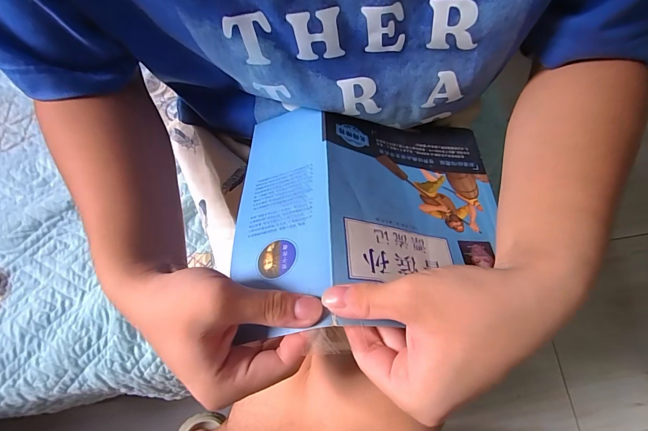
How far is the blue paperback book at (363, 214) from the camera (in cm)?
27.5
